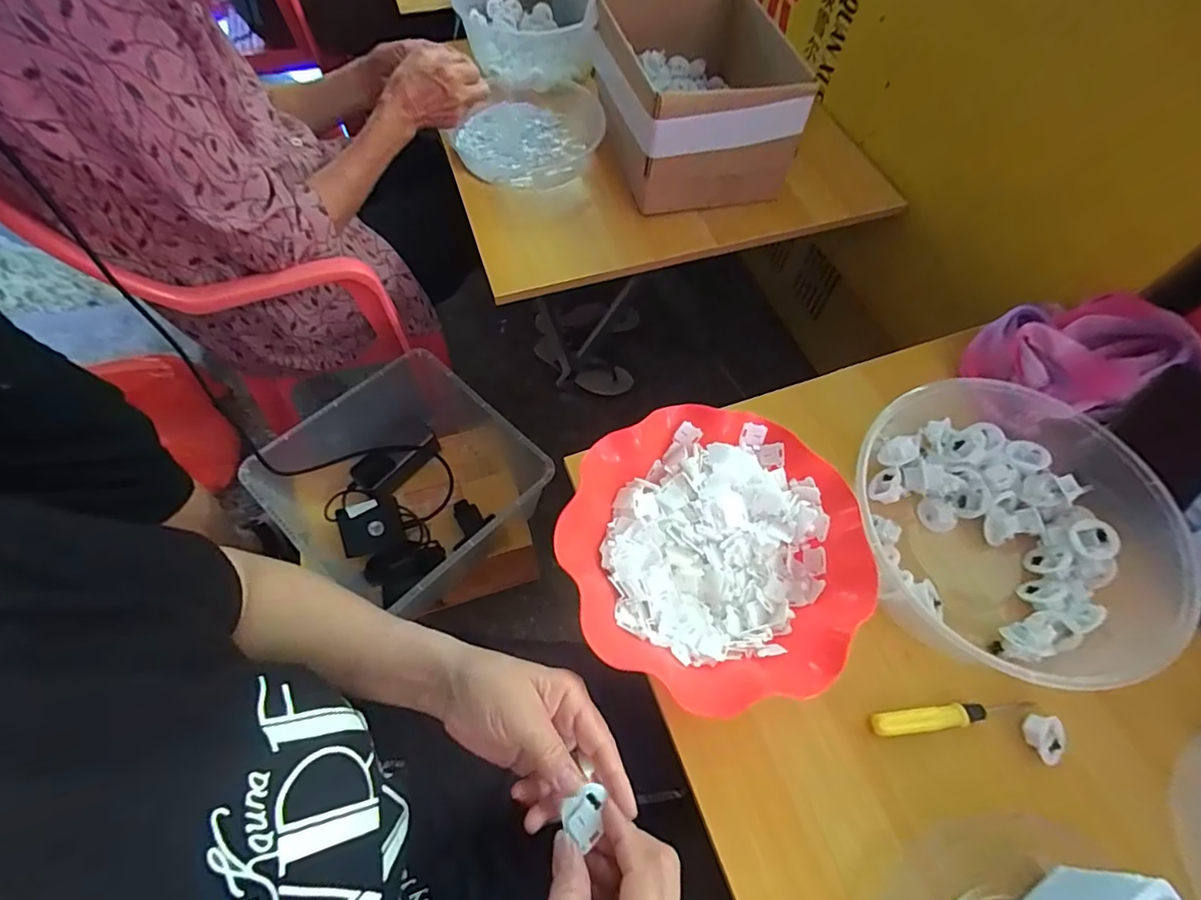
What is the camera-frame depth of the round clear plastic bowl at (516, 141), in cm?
80.2
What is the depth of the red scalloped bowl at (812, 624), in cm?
41.9
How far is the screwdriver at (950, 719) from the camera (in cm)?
39.2
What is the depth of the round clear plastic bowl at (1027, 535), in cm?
44.7
